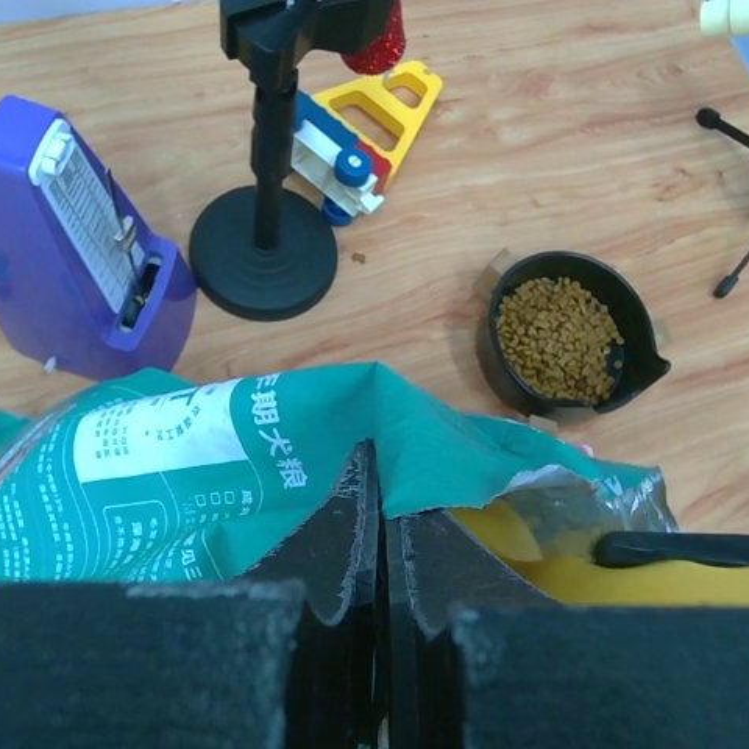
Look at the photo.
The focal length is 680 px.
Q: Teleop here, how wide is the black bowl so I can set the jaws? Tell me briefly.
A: Around 13.3 centimetres, I'd say.
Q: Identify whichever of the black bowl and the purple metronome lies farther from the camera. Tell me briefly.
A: Farther: the black bowl
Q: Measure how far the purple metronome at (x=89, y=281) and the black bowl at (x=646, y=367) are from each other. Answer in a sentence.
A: That's roughly 37.2 centimetres.
